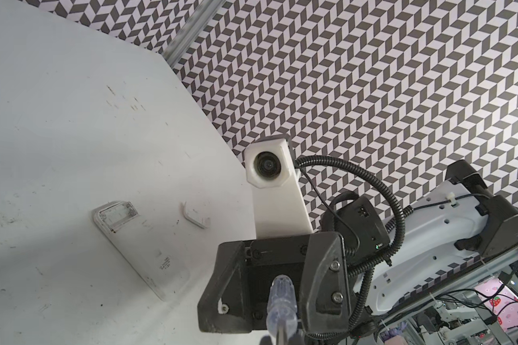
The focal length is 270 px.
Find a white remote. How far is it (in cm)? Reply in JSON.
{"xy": [122, 224], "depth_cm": 33.2}
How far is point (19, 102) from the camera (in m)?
0.333
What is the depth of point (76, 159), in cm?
35.0
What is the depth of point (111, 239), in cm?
32.0
